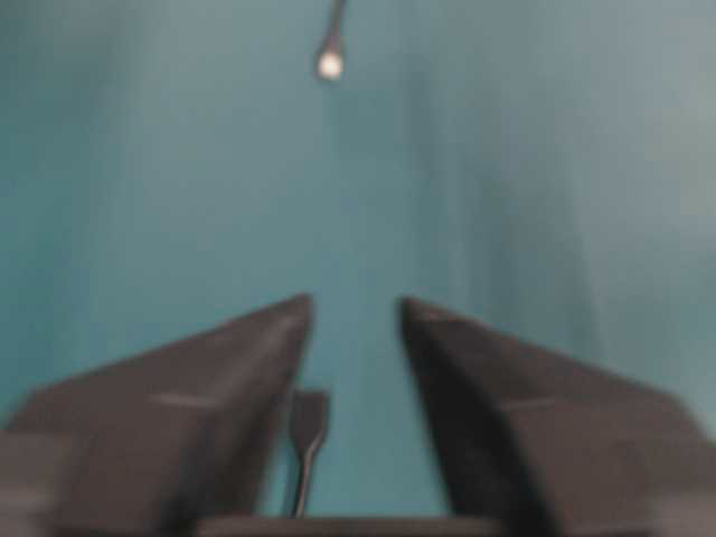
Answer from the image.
How far are the spot at (x=675, y=245) and the spot at (x=347, y=422) from each other?
1) 20.1 centimetres 2) 88.3 centimetres 3) 9.6 centimetres 4) 42.1 centimetres
1
distance from camera to the spot at (x=152, y=320)?
1) 12.1 centimetres 2) 21.4 centimetres 3) 37.7 centimetres 4) 66.4 centimetres
3
Tell me which of the spot at (x=140, y=85) and the spot at (x=347, y=422) sits nearer to the lens.
1) the spot at (x=140, y=85) 2) the spot at (x=347, y=422)
2
Identify whichever of the spot at (x=281, y=256) and the spot at (x=311, y=59) lies farther from the camera.
1) the spot at (x=281, y=256) 2) the spot at (x=311, y=59)
2
How far is the spot at (x=275, y=486) from me, looking through this camera?
1) 54.2 centimetres 2) 12.9 centimetres 3) 33.6 centimetres 4) 20.8 centimetres
3
What depth would a depth sensor at the camera report for the spot at (x=675, y=245)?
1) 78.6 centimetres 2) 38.4 centimetres 3) 18.8 centimetres
2
Calculate the distance from the spot at (x=275, y=486) to the spot at (x=152, y=320).
1) 42.5 centimetres 2) 11.0 centimetres 3) 21.6 centimetres
2
Distance between the spot at (x=140, y=85) and the spot at (x=281, y=256) please
1) 8.1 centimetres 2) 15.3 centimetres 3) 4.3 centimetres 4) 29.1 centimetres
2
